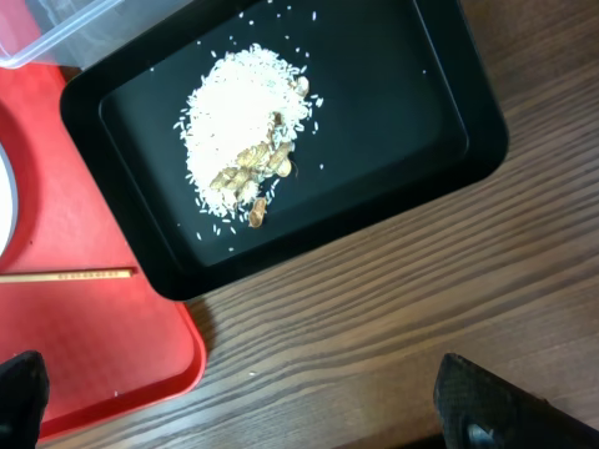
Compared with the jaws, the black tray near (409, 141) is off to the right.
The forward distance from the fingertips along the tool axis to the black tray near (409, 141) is 22.1 centimeters.
